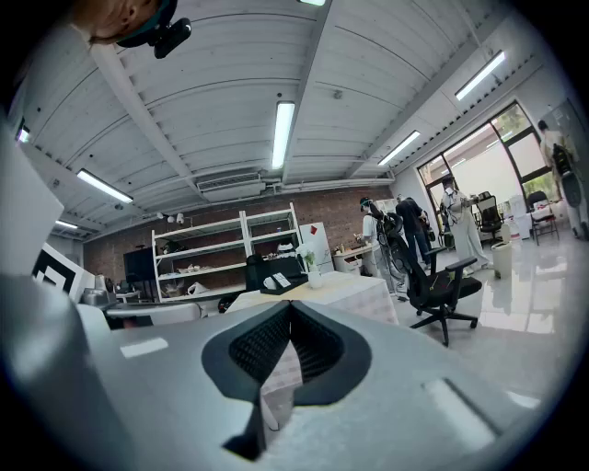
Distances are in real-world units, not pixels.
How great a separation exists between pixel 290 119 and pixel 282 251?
204.8 centimetres

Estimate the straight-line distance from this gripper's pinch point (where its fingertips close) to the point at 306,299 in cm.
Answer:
57.4

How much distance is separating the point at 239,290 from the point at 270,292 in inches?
64.73

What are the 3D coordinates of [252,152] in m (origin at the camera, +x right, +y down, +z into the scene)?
(-0.701, -1.417, 2.169)

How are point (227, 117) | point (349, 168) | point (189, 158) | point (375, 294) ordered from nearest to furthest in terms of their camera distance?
point (375, 294), point (227, 117), point (189, 158), point (349, 168)

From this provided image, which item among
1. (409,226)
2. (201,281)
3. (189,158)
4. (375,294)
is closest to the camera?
(375,294)

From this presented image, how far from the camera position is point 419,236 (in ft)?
7.01

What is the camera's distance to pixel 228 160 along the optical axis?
86.23 inches

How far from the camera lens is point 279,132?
1488 millimetres

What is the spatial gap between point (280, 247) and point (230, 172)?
179.5 centimetres

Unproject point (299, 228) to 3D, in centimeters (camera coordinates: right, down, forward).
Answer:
(12.8, -9.1, 262.7)

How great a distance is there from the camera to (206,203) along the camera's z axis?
9.472 ft

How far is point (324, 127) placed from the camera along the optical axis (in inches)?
75.58

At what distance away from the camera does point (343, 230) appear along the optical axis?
3417mm

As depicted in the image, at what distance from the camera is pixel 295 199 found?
3.36 metres

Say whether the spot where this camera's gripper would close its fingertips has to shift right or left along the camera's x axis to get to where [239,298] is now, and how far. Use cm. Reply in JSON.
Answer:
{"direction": "left", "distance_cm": 35.4}

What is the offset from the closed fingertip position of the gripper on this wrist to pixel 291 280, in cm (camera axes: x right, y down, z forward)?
(-0.5, 31.5, 95.0)

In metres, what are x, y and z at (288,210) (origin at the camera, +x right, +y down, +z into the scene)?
(-0.084, -0.448, 2.648)

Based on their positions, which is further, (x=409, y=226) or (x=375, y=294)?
(x=409, y=226)

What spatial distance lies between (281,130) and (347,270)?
8.753ft

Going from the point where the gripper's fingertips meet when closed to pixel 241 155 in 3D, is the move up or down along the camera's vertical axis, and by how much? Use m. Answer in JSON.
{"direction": "up", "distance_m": 1.425}

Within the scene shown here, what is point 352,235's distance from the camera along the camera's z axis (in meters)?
3.43

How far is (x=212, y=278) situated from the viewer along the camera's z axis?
2.67 meters

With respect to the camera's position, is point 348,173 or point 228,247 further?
point 348,173

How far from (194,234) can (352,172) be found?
4043 millimetres

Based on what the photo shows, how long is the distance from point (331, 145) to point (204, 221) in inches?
125.07
